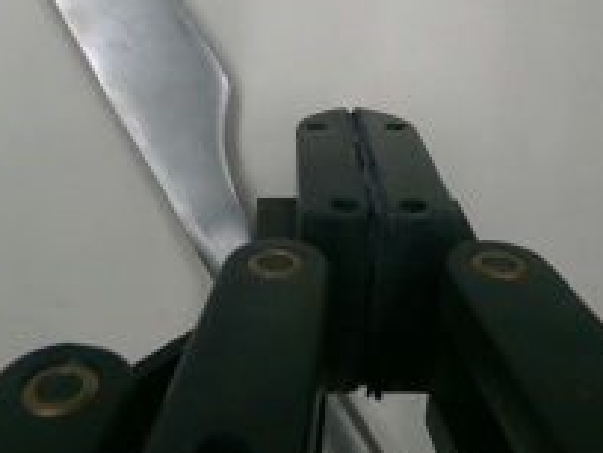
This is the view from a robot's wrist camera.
Operator: Depth estimate for point x=580, y=279, please. (Unit: cm) No need to be exact. Answer in JSON.
Robot: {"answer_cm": 12}
Operator: i need the depth for the knife at x=134, y=42
(Unit: cm) No need to be exact. Answer in JSON.
Robot: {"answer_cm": 12}
Operator: Point x=373, y=69 — depth? (Unit: cm) No need to be exact. Answer in JSON.
Robot: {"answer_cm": 12}
Operator: Depth of point x=524, y=199 from the viewer? (Unit: cm) No need to be exact. Answer in JSON.
Robot: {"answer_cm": 12}
Operator: Along the viewing direction, how far away is point x=412, y=401? (Unit: cm) No need to be exact. Answer in JSON.
Robot: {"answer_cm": 11}
Operator: How far back from the lens is point x=28, y=149? (Unit: cm) No need to be exact. Answer in JSON.
Robot: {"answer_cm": 12}
Operator: Point x=583, y=208 is how far from the camera? (Unit: cm) No need to be exact. Answer in JSON.
Robot: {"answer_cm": 12}
